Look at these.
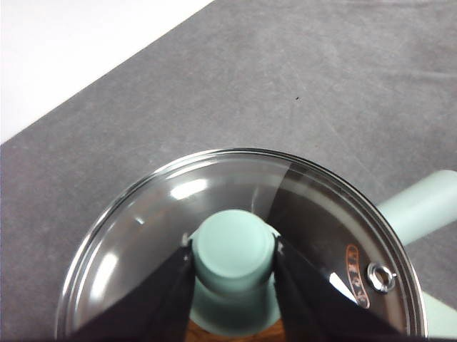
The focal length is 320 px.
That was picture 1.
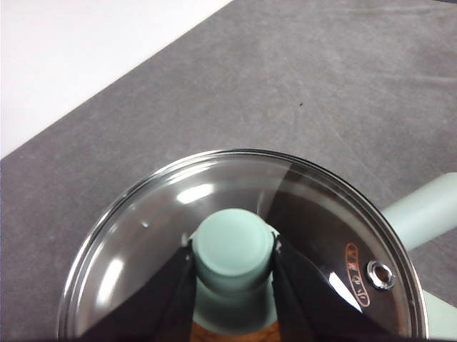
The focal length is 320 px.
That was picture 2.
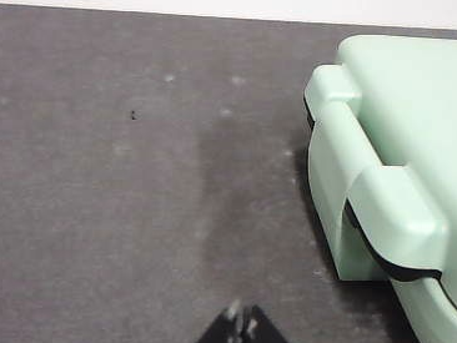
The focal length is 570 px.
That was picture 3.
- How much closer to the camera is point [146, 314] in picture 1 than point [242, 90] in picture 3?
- 44.3cm
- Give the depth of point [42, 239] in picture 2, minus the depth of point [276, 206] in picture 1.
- 15.7cm
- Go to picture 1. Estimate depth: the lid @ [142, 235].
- 17.8cm
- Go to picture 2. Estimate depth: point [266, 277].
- 10.7cm
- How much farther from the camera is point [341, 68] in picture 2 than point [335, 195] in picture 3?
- 19.6cm
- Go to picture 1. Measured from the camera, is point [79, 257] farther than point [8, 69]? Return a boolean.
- false
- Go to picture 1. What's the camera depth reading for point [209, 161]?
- 20.1cm
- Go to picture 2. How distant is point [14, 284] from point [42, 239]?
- 4.9cm
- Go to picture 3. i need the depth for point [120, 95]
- 49.3cm
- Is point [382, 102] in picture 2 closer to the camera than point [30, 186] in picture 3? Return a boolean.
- false
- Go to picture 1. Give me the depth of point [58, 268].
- 31.6cm
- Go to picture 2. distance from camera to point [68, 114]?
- 48.0cm
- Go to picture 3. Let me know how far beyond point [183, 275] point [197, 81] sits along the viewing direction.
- 22.5cm
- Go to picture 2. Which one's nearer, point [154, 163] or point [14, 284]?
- point [14, 284]
